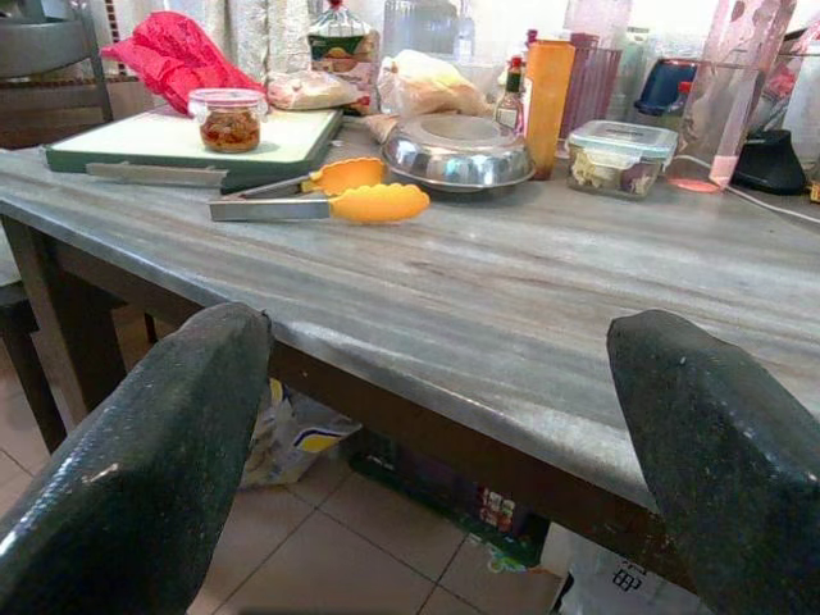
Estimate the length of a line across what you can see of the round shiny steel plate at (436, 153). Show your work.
Real size ≈ 15.2 cm
Edge pixels: (382, 153), (528, 153)
Size in the image = 528 − 382 = 146 px
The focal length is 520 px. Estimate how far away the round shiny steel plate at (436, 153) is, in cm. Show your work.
Distance from the camera = focal length × real size ÷ size in the image = 520 × 15.2 ÷ 146 = 54.1 cm
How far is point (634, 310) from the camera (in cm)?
34.1
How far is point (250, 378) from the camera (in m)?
0.087
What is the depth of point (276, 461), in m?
1.011
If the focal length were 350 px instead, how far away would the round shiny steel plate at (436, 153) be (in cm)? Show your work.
Distance from the camera = focal length × real size ÷ size in the image = 350 × 15.2 ÷ 146 = 36.4 cm
